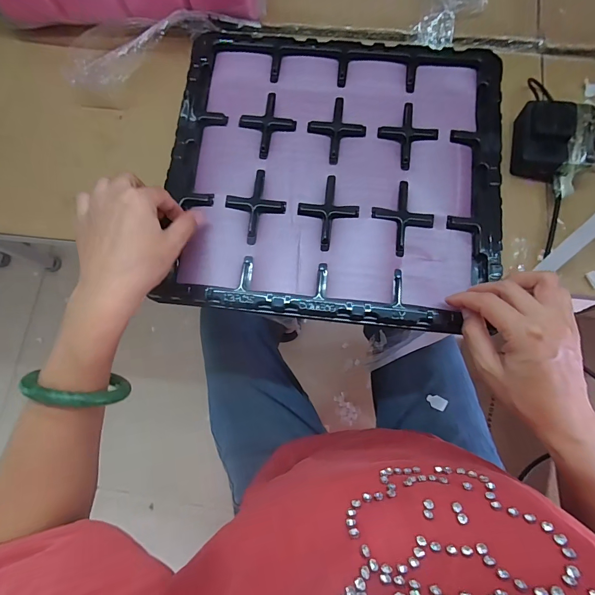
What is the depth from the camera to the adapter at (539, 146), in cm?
40.6
